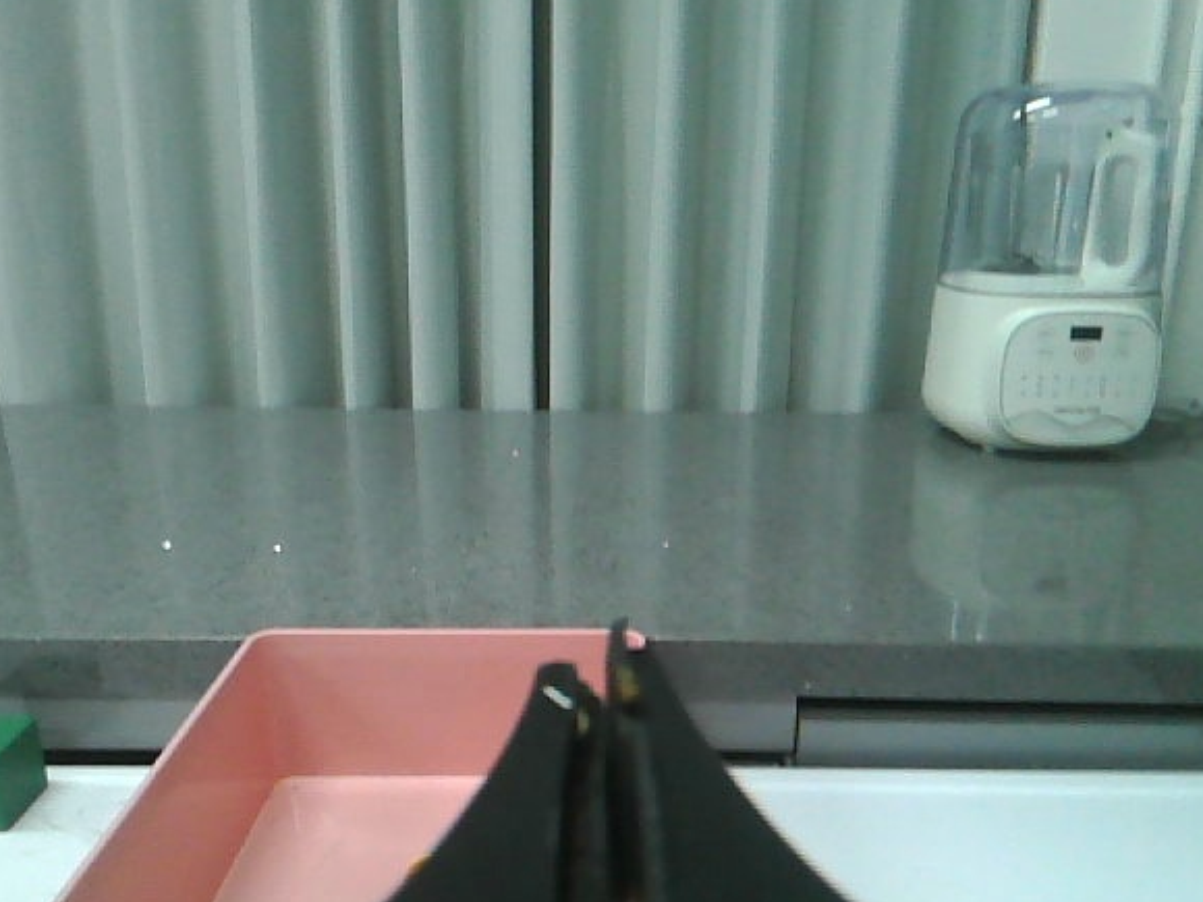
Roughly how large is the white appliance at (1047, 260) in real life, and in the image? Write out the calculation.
Physical size ~ 34.1 cm
Endpoints: (1038, 447), (1056, 89)
Size in pixels = sqrt((1056 - 1038)**2 + (447 - 89)**2) = 358 px
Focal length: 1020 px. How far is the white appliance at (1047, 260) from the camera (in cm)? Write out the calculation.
Depth = focal length * physical size / size in pixels = 1020 * 34.1 / 358 = 97.2 cm
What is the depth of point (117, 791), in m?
0.626
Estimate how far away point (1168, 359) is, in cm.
118.6
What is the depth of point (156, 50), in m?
1.146
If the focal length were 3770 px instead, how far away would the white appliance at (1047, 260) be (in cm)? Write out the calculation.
Depth = focal length * physical size / size in pixels = 3770 * 34.1 / 358 = 359.1 cm
